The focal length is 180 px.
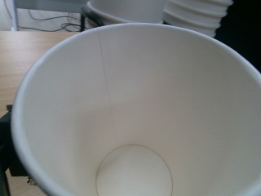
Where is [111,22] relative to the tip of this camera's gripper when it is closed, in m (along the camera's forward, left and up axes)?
(0.064, 0.017, 0.069)

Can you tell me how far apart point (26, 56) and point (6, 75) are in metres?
0.07

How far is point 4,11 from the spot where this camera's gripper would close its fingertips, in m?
2.48

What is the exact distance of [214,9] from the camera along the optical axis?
217 mm

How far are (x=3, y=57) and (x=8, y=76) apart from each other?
0.192 ft

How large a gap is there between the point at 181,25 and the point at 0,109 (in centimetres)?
25.1

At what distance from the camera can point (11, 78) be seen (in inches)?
10.21

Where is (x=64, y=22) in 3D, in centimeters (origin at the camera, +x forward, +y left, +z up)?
(215.6, 81.9, 94.1)

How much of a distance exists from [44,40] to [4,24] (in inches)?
69.26

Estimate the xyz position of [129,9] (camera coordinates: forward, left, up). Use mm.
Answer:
(166, 1, 83)

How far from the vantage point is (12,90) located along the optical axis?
0.783 feet

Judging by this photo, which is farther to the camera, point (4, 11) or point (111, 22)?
point (4, 11)

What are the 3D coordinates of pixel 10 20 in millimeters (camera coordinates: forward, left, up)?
(1764, 1254, 804)

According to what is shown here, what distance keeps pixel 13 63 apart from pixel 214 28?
31.3 centimetres

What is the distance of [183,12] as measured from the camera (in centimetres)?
22.1

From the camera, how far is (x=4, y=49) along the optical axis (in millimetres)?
312

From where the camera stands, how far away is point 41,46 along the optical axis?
1.165 feet

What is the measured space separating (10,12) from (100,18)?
7.265ft

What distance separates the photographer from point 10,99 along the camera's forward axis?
227 millimetres

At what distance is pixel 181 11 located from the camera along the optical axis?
0.22m

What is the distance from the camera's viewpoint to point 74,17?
2.36 meters
